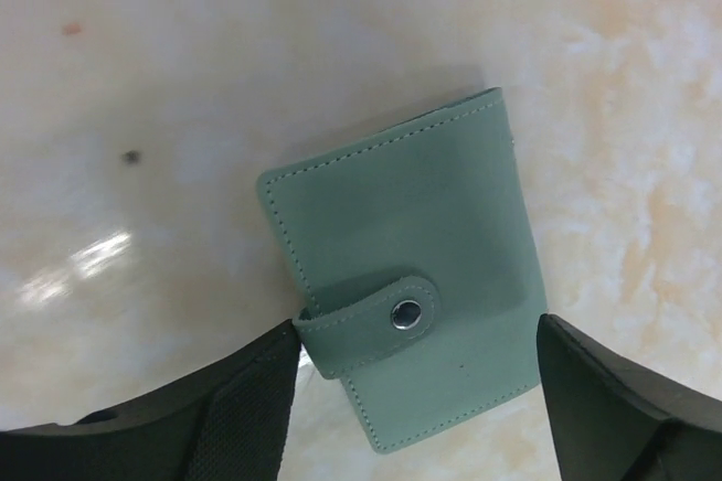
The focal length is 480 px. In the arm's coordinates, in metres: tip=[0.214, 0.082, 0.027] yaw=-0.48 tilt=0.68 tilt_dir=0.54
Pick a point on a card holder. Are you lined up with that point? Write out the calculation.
Card holder: pixel (397, 210)
Spot straight below the gripper: (419, 325)
Error right in the image ≈ -0.005 m
Error up in the image ≈ 0.036 m
Image right, in the arm's axes = (cos(yaw), sin(yaw)) = (cos(-0.48), sin(-0.48)) = (0.887, -0.462)
Image up, in the arm's axes = (-sin(yaw), cos(yaw)) = (0.462, 0.887)
Move = error right * image right + error up * image up = -0.005 * (0.887, -0.462) + 0.036 * (0.462, 0.887) = (0.012, 0.034) m
Goal = tip + move = (0.214, 0.082) + (0.012, 0.034) = (0.226, 0.116) m
Distance to move = sqrt(0.012^2 + 0.034^2) = 0.036 m
Lined up (within 0.02 m)? 0.036 >= 0.02, so no
